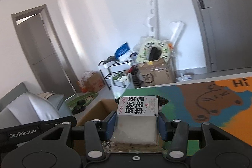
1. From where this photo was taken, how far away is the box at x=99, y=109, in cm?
32.9 cm.
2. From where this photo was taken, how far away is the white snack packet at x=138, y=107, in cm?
13.6 cm.
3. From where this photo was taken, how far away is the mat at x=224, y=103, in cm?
31.4 cm.
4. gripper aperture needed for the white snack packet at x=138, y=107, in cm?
3.7 cm.
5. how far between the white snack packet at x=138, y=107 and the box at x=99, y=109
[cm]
21.9 cm.
